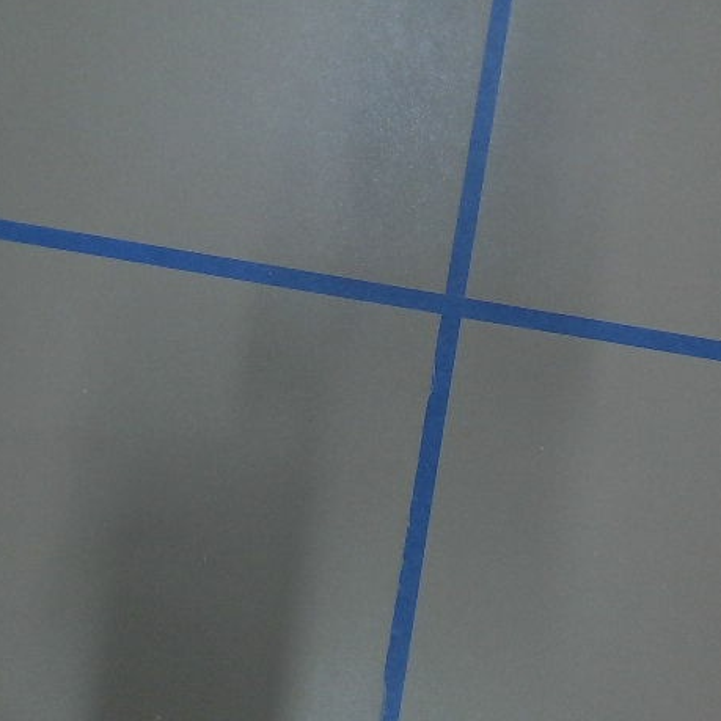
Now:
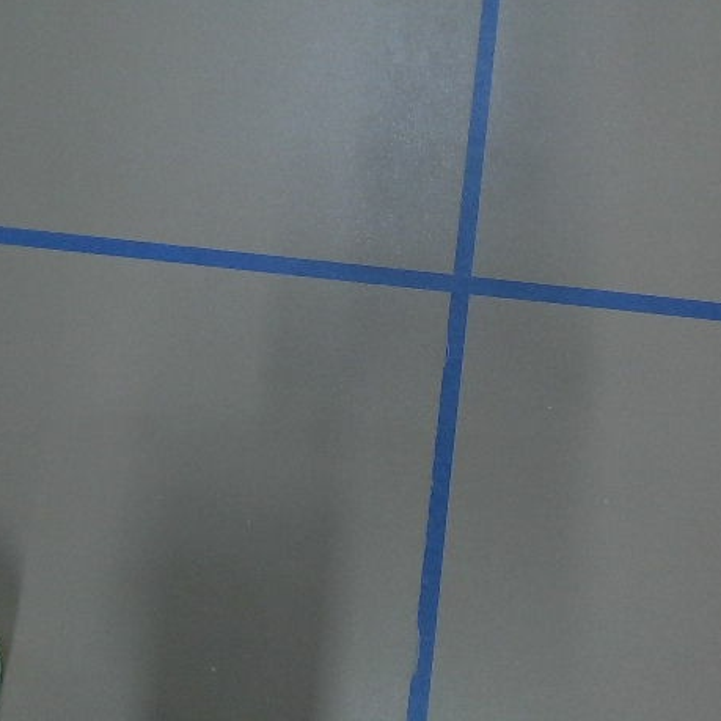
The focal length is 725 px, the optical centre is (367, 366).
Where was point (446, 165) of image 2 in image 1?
[444, 171]
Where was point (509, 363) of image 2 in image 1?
[500, 396]
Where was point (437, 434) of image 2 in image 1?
[417, 470]
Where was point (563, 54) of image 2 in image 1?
[579, 54]
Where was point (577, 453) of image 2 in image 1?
[567, 498]
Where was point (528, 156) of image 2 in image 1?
[534, 166]
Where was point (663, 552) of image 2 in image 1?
[652, 609]
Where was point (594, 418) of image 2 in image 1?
[588, 461]
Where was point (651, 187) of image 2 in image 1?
[665, 210]
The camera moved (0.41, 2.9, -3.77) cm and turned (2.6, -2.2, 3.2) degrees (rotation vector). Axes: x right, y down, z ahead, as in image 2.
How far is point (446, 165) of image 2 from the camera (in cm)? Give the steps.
Match in image 1: (444, 171)
Lens distortion: small
Corrected for the turn = (444, 171) rotated by (-2.6, 2.2, -3.2) degrees = (461, 200)
Parallax in y = 200 - 165 = 35 px
Pixels from centre = 200 - 366 = -166 px
Depth = (focal length * move down - pixels from centre * move ahead) / parallax = (725 * 2.9 - (-166) * (-3.77)) / 35 = (2102.5 - 625.82) / 35 = 1476.68 / 35 = 42.2 cm
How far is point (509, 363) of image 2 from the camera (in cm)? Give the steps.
Match in image 1: (500, 396)
Lens distortion: small
Corrected for the turn = (500, 396) rotated by (-2.6, 2.2, -3.2) degrees = (532, 421)
Parallax in y = 421 - 363 = 58 px
Pixels from centre = 421 - 366 = 55 px
Depth = (focal length * move down - pixels from centre * move ahead) / parallax = (725 * 2.9 - 55 * (-3.77)) / 58 = (2102.5 - (-207.35)) / 58 = 2309.85 / 58 = 39.8 cm
